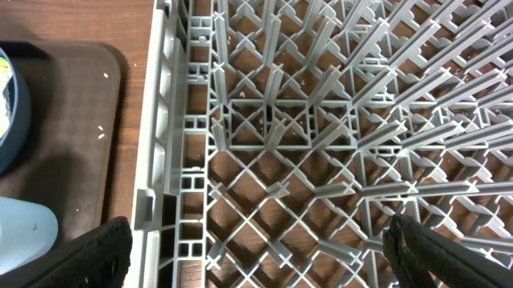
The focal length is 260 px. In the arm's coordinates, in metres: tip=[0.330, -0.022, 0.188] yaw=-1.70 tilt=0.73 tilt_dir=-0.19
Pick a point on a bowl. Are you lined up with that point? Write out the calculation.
Bowl: pixel (14, 136)
Spot straight below the gripper: (244, 227)
Offset right in the picture: about -0.228 m
Offset up in the picture: about 0.084 m
Picture right, in the arm's axes = (cos(yaw), sin(yaw)) = (cos(-1.70), sin(-1.70)) = (-0.129, -0.992)
Picture up, in the arm's axes = (-sin(yaw), cos(yaw)) = (0.992, -0.129)
Move = offset right * picture right + offset up * picture up = -0.228 * (-0.129, -0.992) + 0.084 * (0.992, -0.129) = (0.113, 0.215) m
Goal = tip + move = (0.330, -0.022) + (0.113, 0.215) = (0.443, 0.193) m
Length of the move = sqrt(0.113^2 + 0.215^2) = 0.243 m
Lined up (within 0.02 m)? 0.243 >= 0.02, so no
